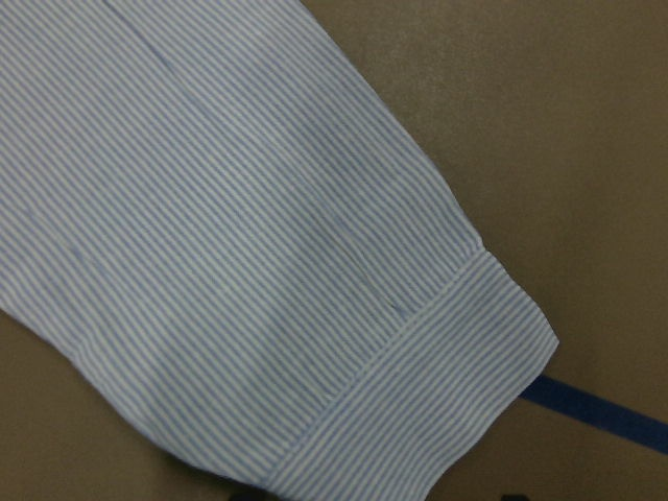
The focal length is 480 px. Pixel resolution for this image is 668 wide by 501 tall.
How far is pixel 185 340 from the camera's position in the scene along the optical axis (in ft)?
0.516

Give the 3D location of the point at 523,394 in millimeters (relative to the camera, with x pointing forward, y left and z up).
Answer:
(165, -64, -50)

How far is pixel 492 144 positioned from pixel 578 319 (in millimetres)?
70

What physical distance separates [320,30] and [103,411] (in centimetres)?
15.1

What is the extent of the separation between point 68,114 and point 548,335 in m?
0.183

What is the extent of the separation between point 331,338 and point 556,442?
85 mm

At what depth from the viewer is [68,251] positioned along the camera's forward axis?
0.522ft

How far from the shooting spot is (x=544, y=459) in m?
0.163

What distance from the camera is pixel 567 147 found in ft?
0.586

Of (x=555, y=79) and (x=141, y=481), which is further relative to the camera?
(x=555, y=79)

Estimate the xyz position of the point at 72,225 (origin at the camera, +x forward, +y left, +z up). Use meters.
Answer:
(0.161, 0.088, 0.008)

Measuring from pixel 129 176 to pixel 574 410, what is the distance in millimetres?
172

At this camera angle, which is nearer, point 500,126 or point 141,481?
point 141,481

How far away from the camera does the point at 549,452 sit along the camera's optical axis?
0.164 metres

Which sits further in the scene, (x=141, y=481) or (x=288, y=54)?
(x=288, y=54)

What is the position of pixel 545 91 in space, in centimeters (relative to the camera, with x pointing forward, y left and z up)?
(18.1, -7.9, 5.9)

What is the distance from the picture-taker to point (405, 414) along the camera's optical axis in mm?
161

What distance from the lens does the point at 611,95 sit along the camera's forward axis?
0.183 m

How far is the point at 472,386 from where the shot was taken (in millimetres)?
165

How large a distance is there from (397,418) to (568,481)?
6.2 cm

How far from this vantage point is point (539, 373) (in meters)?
0.167
